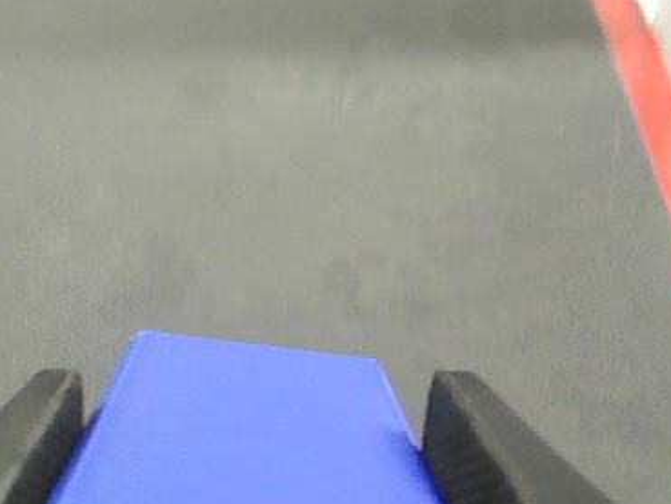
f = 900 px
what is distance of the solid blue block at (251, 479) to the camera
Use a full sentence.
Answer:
From the lens, the solid blue block at (251, 479) is about 10.1 cm away.
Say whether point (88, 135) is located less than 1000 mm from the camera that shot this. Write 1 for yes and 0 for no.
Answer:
1
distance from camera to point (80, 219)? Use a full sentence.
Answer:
In this image, the depth of point (80, 219) is roughly 51.5 cm.
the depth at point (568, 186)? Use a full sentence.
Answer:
In camera coordinates, point (568, 186) has a depth of 54.8 cm.
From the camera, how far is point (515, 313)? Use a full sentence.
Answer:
From where the picture was taken, point (515, 313) is about 48.1 cm away.
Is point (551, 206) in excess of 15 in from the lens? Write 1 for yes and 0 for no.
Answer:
1
